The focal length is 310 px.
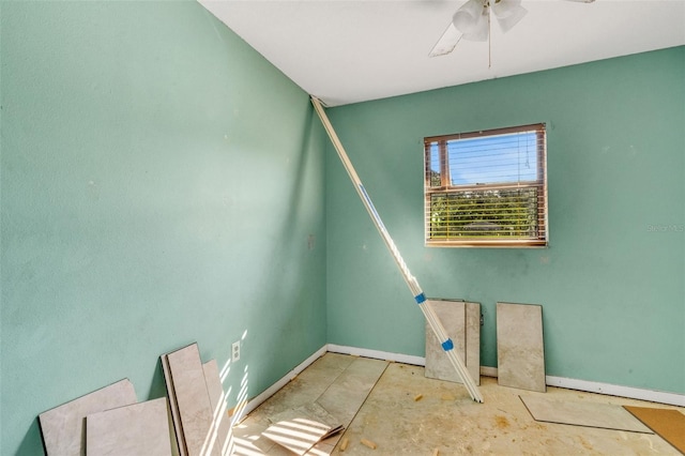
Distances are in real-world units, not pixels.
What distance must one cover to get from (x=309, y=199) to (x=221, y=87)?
1.23 metres

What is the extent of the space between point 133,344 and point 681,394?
339cm

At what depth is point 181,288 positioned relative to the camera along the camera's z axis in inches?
63.4

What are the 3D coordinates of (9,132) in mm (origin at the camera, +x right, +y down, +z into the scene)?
(-1088, -313, 1017)

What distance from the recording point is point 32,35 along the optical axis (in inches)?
42.4

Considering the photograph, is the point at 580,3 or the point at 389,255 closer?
the point at 580,3

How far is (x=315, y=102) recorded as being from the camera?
9.39ft

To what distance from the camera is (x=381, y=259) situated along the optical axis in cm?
292

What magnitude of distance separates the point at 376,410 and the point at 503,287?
55.1 inches

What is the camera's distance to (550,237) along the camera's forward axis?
243cm

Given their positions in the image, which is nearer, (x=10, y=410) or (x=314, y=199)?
(x=10, y=410)

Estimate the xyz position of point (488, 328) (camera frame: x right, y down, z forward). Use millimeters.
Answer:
(1214, 831, 2588)

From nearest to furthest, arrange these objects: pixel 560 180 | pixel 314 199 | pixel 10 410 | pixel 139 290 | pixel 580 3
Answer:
pixel 10 410 → pixel 139 290 → pixel 580 3 → pixel 560 180 → pixel 314 199

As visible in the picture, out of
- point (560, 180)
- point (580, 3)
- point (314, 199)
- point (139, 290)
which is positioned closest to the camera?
point (139, 290)

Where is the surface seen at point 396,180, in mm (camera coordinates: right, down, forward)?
(499, -440, 2875)

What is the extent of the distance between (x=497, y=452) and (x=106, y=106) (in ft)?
8.34

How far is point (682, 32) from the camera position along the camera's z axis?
201cm

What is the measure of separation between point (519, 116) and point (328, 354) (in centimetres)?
271

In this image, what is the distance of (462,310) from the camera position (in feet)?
8.56

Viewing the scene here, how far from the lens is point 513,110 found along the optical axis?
253 cm

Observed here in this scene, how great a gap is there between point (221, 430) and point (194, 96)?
1.83 m

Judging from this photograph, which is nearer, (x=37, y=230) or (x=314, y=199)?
(x=37, y=230)

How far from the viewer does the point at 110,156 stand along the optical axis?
4.27ft
